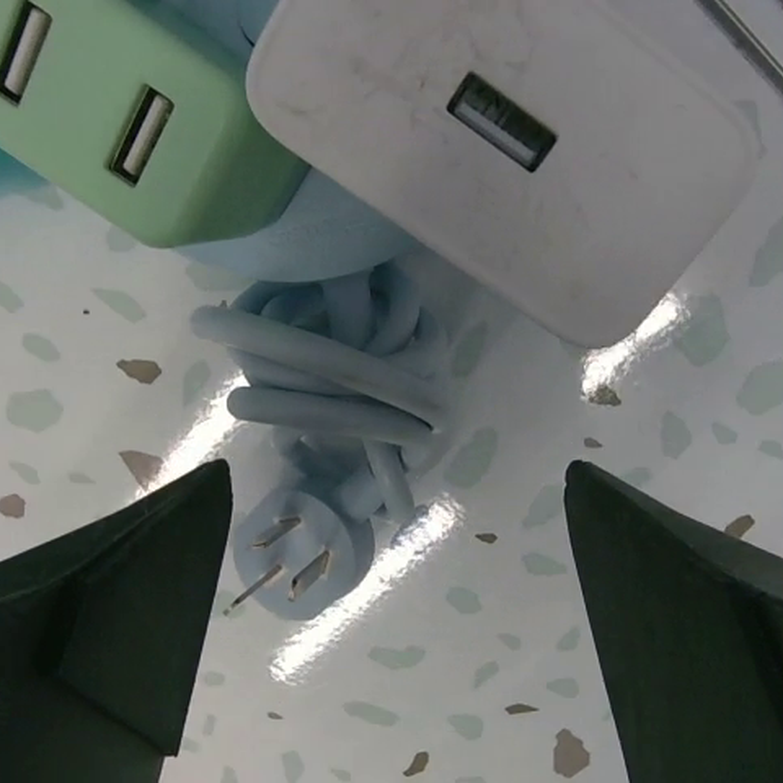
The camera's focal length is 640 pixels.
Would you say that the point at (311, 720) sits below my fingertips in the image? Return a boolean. True.
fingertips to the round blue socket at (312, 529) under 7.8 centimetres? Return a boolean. True
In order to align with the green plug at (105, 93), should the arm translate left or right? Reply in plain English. For alignment with the green plug at (105, 93), the direction of travel is left.
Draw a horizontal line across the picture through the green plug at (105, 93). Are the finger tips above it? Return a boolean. False.
